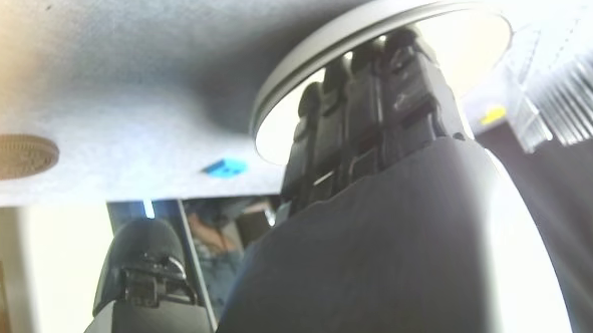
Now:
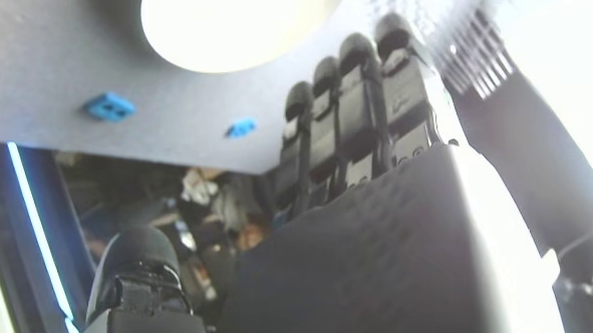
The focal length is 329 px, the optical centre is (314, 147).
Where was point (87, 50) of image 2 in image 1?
[210, 133]
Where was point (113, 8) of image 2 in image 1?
[235, 102]
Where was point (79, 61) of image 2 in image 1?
[202, 142]
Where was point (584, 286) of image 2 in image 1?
out of view
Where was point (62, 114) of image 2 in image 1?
[185, 176]
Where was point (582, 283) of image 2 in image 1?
out of view
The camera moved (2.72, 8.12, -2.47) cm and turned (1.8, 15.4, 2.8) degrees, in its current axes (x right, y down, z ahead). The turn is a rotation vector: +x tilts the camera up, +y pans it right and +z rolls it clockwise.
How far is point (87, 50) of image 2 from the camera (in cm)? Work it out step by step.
In image 1: (210, 133)
Lens distortion: small
With the camera's turn undone = (210, 133) rotated by (-1.8, -15.4, -2.8) degrees = (101, 150)
Shift in y = 150 - 50 = 100 px
Pixels from centre = 150 - 147 = 3 px
Depth = (focal length × move down - pixels from centre × move ahead) / shift = (329 × 8.12 - 3 × (-2.47)) / 100 = (2671.48 - (-7.41)) / 100 = 2678.89 / 100 = 26.8 cm
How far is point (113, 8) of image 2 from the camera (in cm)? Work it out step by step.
In image 1: (235, 102)
Lens distortion: small
With the camera's turn undone = (235, 102) rotated by (-1.8, -15.4, -2.8) degrees = (131, 115)
Shift in y = 115 - 8 = 107 px
Pixels from centre = 115 - 147 = -32 px
Depth = (focal length × move down - pixels from centre × move ahead) / shift = (329 × 8.12 - (-32) × (-2.47)) / 107 = (2671.48 - 79.04) / 107 = 2592.44 / 107 = 24.2 cm
